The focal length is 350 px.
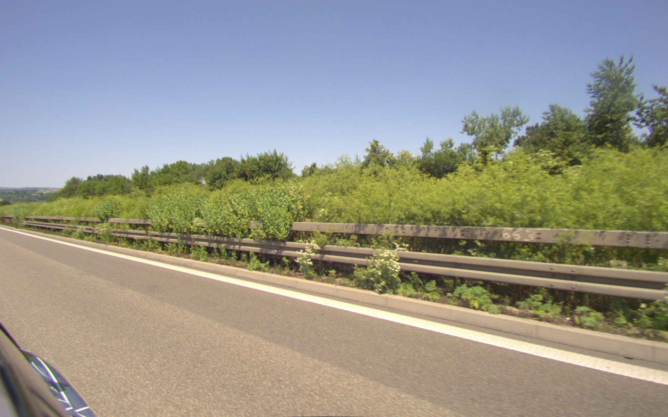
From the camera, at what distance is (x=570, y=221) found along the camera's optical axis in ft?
14.8

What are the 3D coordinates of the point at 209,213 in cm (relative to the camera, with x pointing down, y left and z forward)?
(16, 320, 932)

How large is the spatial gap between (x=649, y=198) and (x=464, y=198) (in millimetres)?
2086

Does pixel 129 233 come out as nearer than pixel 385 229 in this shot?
No

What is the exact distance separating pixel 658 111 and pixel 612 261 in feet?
84.7

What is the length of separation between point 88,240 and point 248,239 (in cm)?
1189

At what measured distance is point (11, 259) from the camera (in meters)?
11.7

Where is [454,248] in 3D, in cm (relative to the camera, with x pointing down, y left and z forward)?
(64, -199, 551)

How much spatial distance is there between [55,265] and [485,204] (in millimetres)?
11489

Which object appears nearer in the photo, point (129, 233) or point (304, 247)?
point (304, 247)

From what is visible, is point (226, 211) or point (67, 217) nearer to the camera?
point (226, 211)

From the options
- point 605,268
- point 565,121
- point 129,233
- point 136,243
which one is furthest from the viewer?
point 565,121

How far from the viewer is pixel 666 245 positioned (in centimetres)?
378

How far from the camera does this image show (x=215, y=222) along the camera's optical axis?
924cm

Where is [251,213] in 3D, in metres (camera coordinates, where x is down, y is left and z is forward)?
(0.16, 1.99, 8.88)

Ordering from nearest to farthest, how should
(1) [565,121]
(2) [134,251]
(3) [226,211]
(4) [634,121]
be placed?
(3) [226,211], (2) [134,251], (4) [634,121], (1) [565,121]

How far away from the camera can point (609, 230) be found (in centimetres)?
409

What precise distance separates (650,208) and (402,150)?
36.1 metres

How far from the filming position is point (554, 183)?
183 inches

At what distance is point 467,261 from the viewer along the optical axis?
5.01m

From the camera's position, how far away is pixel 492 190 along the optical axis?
5089 mm

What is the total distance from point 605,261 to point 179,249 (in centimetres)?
1030

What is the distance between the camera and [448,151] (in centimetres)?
3315
